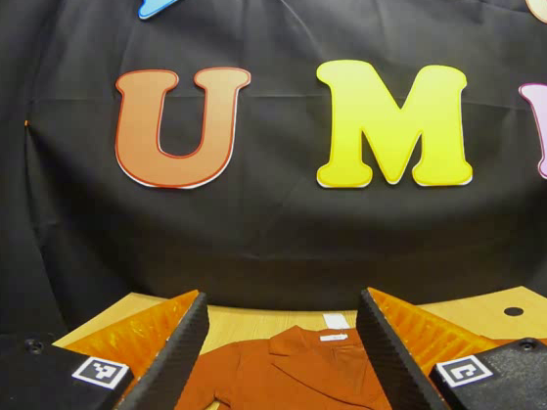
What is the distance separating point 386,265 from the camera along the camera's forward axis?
2.184ft

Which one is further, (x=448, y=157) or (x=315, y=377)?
(x=448, y=157)

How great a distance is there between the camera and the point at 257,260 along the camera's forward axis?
2.247 feet

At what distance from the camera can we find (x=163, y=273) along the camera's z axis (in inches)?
28.79

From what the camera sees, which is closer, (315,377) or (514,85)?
(315,377)

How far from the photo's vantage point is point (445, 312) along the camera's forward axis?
2.083 ft

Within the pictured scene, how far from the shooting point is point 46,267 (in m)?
0.67

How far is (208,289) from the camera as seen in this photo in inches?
28.74

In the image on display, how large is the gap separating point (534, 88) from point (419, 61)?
1.127 feet

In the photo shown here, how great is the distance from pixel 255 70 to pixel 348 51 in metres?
0.21

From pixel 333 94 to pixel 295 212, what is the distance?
291 millimetres

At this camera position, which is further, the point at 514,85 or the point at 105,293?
the point at 105,293

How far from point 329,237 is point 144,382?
1.966 ft

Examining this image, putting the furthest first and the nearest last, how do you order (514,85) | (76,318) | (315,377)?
(76,318) > (514,85) > (315,377)

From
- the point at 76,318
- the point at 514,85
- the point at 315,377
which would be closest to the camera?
the point at 315,377

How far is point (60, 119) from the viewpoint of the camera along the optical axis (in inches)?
25.54

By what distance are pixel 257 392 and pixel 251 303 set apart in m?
0.33

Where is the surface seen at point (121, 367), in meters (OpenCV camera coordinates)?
(-0.046, 0.057, 0.075)

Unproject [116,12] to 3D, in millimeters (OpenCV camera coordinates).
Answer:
(-452, -587, 633)

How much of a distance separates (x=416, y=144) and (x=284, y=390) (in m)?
0.58

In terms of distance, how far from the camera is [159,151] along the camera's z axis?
0.66m

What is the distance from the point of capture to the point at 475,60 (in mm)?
560

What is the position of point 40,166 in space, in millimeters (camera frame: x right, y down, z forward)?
(-626, -91, 665)
